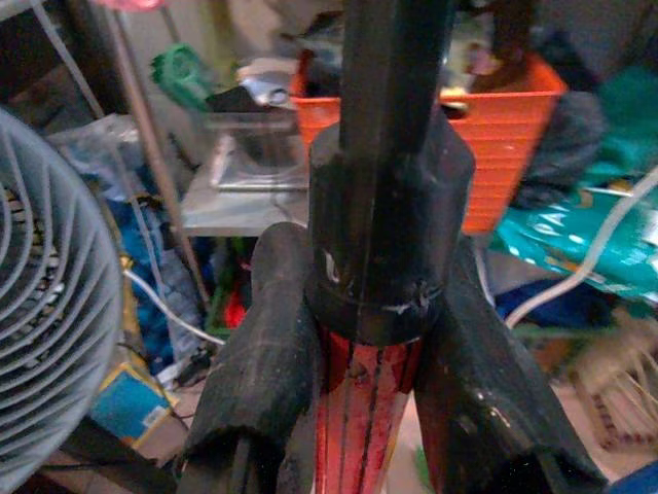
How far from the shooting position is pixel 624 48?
0.779 m

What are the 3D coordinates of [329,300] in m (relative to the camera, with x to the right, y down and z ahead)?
(0.000, 0.008, 0.066)

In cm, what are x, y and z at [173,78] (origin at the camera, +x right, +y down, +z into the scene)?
(-20.1, -21.0, 52.8)

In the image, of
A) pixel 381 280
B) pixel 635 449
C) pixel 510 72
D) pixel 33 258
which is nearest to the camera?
pixel 381 280

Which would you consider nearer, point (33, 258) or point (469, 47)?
point (33, 258)

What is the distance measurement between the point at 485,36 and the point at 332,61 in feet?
0.708

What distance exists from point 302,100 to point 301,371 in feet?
1.422

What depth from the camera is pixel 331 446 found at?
9.8cm

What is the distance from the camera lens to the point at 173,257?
761 mm

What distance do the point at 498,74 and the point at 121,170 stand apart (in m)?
0.555

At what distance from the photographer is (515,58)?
0.523 meters

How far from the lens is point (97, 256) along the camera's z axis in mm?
249

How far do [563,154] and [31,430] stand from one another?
58.3 centimetres

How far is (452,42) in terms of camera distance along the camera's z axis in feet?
1.796

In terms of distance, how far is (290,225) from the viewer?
0.095 metres

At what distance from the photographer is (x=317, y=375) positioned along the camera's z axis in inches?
2.82

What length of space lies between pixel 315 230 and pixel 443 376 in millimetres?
30

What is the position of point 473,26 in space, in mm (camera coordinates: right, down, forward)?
(192, -300, 572)

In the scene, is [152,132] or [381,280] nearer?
[381,280]

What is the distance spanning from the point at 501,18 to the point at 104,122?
0.614 meters

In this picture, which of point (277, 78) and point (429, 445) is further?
point (277, 78)

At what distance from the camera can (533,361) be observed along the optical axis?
62 mm

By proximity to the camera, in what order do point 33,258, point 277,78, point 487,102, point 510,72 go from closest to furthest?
1. point 33,258
2. point 487,102
3. point 510,72
4. point 277,78
